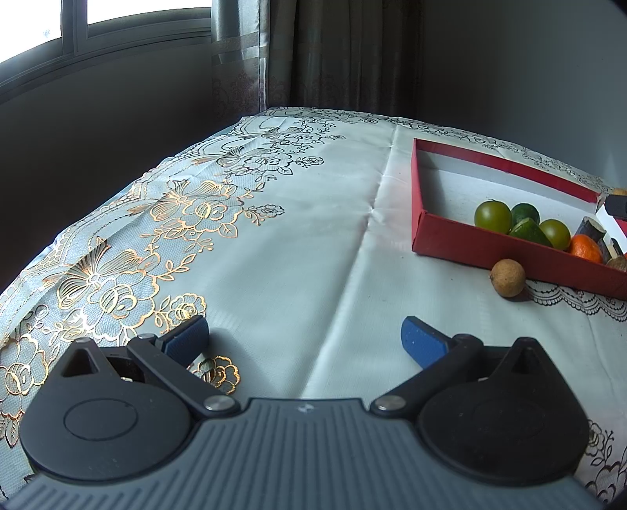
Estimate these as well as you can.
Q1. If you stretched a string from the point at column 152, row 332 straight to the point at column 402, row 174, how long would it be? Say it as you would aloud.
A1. Twenty-nine centimetres.

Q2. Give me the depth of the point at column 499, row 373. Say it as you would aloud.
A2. Six centimetres.

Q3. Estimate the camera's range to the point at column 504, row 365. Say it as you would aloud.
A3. Seven centimetres.

